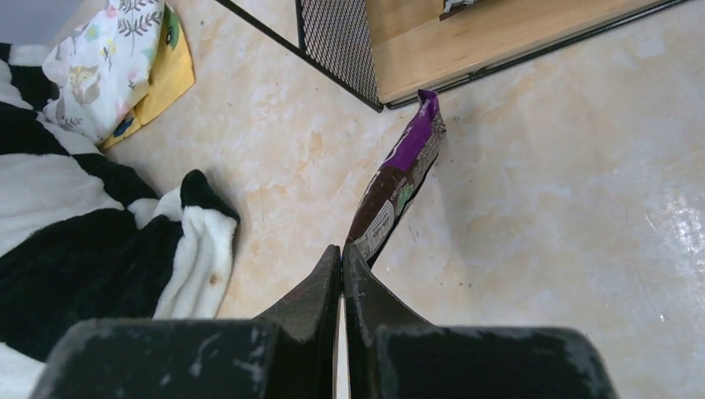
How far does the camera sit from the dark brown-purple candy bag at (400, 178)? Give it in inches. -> 6.3
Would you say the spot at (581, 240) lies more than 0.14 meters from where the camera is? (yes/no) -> yes
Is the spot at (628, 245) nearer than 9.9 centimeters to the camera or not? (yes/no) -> no
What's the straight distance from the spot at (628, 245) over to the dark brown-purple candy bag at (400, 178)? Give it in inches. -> 5.1
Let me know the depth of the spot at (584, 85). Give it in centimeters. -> 20.2
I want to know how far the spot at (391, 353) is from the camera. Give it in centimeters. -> 3.1
